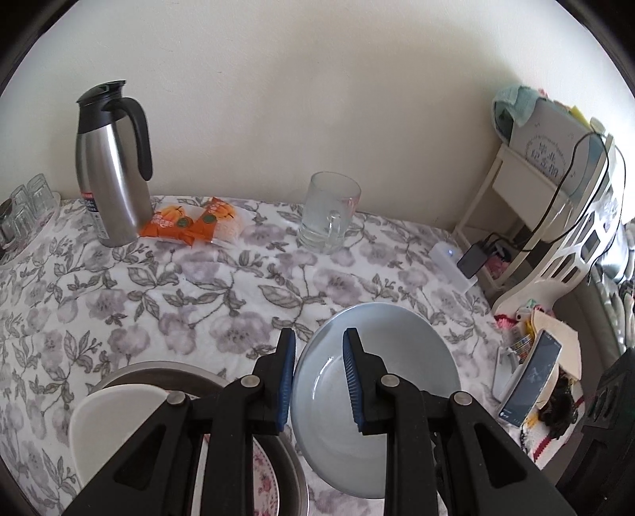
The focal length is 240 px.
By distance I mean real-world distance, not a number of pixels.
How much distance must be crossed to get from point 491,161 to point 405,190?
265 millimetres

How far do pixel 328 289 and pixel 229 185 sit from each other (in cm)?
31.1

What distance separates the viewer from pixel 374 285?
0.379m

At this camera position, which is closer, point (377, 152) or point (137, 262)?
point (137, 262)

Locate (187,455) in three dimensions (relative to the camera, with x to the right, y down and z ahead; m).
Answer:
(-0.039, 0.055, 0.051)

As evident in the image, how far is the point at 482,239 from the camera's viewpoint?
607 mm

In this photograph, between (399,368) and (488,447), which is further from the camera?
(399,368)

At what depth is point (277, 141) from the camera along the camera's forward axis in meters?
0.416

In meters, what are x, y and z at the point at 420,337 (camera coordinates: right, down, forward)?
(0.069, 0.043, 0.147)

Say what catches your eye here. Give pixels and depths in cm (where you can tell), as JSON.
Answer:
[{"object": "white dish", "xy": [115, 421]}, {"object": "red-flowered plate", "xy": [264, 472], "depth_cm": 15.4}, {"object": "black adapter", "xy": [472, 260], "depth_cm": 39.0}]

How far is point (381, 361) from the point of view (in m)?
0.093

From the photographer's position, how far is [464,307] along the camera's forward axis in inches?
15.81

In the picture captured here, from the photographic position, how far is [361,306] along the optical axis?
0.140 metres

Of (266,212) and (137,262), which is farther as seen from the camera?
(266,212)

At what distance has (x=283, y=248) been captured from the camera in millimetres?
396

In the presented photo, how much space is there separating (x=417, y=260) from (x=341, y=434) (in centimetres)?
39.4

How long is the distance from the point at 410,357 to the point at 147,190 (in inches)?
17.77

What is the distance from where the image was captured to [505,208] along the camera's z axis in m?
0.560
